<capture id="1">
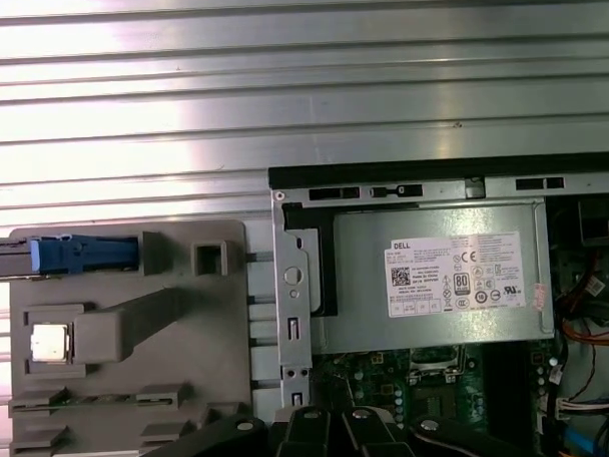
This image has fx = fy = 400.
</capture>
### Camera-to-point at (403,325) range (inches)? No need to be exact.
About 9 in

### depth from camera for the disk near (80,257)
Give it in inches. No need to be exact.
About 10 in

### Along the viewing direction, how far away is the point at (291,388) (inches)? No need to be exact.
About 8 in

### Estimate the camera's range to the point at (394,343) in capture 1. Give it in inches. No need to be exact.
About 9 in

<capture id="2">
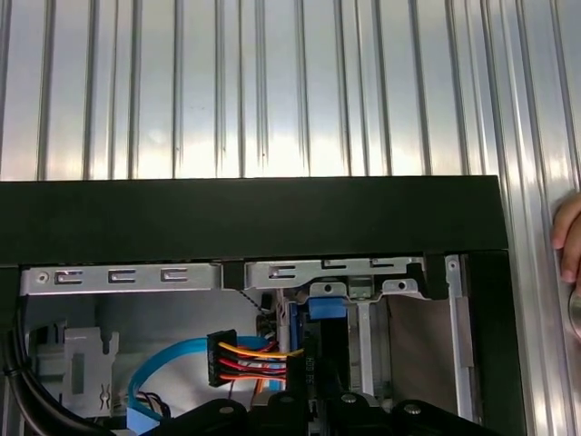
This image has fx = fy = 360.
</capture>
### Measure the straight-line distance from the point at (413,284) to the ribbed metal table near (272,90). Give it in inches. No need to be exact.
About 10 in

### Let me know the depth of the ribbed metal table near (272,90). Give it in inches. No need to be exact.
About 14 in

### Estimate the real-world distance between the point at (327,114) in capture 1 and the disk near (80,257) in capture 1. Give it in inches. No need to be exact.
About 10 in

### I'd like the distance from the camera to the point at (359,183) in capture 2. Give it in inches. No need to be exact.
About 6 in

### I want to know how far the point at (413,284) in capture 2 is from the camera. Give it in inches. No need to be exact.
About 7 in

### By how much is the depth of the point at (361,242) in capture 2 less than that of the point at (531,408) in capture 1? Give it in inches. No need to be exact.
8 in

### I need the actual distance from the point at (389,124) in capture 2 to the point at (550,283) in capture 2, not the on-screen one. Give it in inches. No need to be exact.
About 9 in

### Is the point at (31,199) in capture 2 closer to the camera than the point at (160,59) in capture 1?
Yes

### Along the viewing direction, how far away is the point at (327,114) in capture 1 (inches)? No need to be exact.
About 15 in

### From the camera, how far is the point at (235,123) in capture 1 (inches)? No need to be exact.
About 15 in

